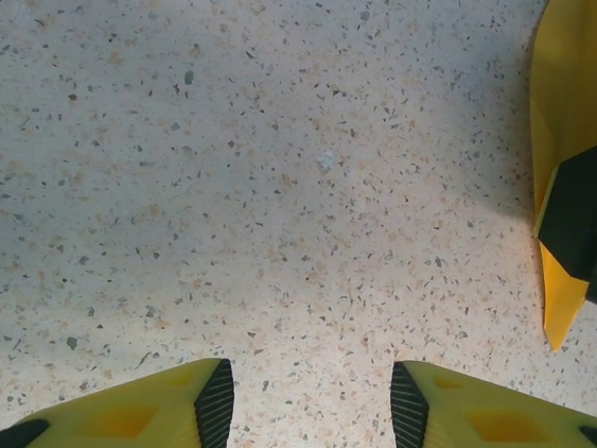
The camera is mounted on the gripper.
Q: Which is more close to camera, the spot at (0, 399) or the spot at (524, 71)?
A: The spot at (0, 399)
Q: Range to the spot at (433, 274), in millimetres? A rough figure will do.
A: 194 millimetres
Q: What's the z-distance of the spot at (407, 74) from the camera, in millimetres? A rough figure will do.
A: 193 millimetres
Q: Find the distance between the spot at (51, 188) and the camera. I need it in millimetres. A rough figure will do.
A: 143 millimetres
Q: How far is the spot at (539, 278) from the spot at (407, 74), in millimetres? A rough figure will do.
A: 128 millimetres
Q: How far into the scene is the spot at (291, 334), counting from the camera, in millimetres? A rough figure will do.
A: 170 millimetres
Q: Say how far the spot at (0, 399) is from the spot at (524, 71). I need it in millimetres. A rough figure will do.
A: 272 millimetres
